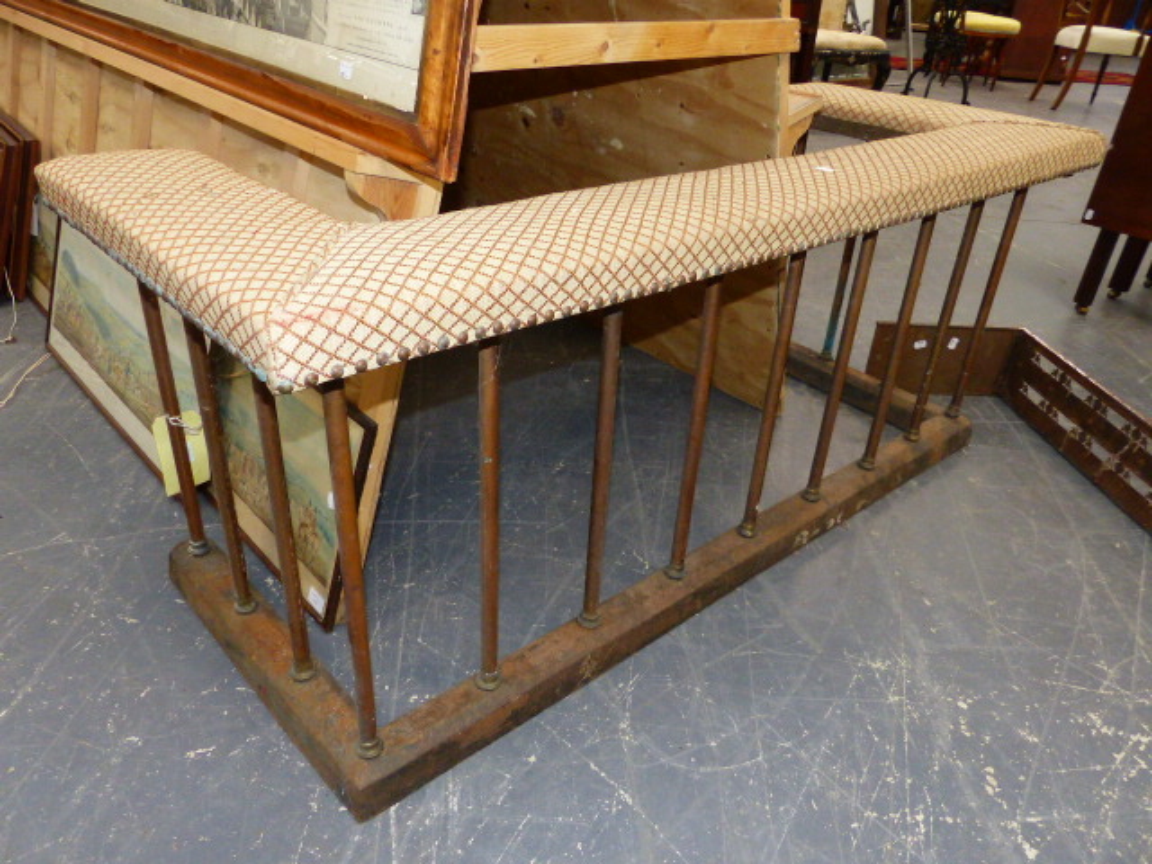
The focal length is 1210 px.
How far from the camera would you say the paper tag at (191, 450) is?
1.58 metres
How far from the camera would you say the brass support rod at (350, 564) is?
1.13 metres
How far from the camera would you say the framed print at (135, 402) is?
1.76 metres
